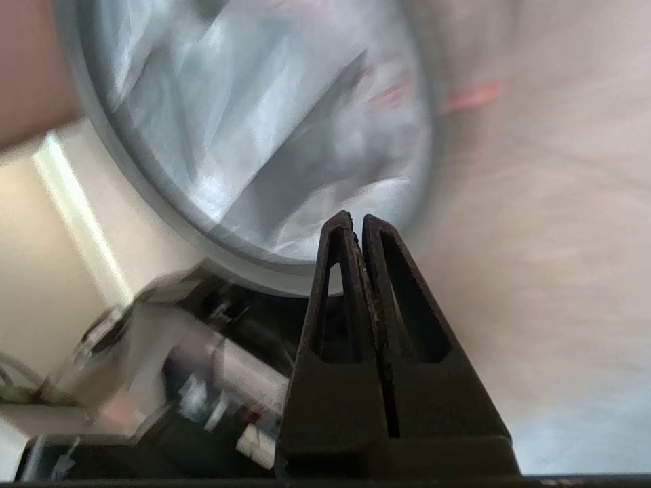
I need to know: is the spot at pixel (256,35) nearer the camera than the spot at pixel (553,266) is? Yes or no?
yes
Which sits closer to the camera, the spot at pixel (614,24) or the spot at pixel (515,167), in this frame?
the spot at pixel (614,24)
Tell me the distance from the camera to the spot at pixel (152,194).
35.8 centimetres
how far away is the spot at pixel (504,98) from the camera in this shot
43.4 centimetres
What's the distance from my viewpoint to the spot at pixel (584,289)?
50.2 centimetres
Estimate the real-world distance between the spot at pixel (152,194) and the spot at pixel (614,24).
40.9 centimetres
